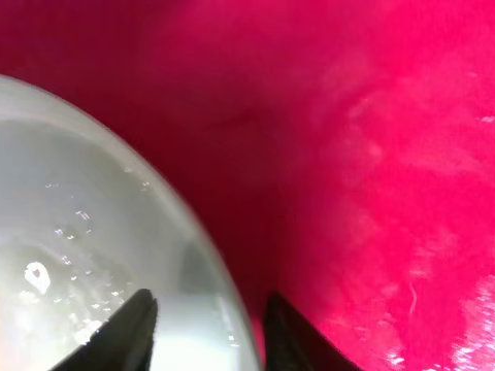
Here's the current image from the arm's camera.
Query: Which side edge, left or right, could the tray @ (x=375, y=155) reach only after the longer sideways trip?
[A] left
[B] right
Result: A
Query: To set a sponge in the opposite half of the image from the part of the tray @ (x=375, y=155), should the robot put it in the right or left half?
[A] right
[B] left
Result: B
